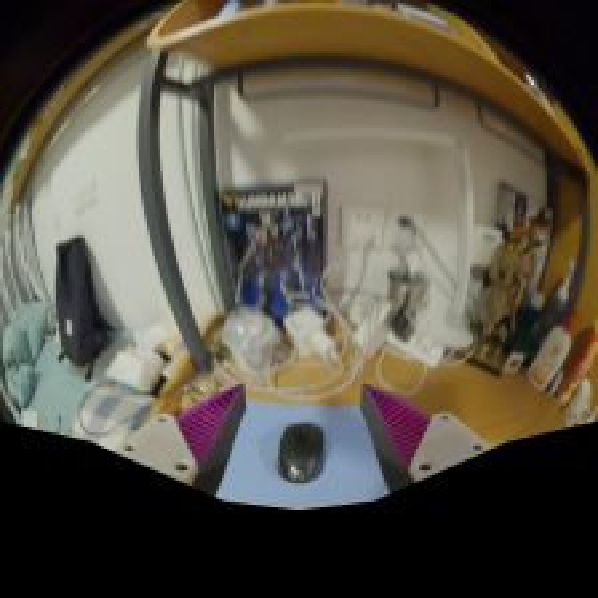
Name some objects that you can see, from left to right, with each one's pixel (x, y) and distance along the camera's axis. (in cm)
- dark blue poster: [276, 236], 40.5 cm
- black computer mouse: [300, 449], 25.3 cm
- white power adapter: [303, 327], 43.4 cm
- blue mouse pad: [351, 473], 24.2 cm
- white wall socket: [359, 222], 44.3 cm
- white power adapter: [369, 335], 38.4 cm
- white power strip: [428, 353], 37.9 cm

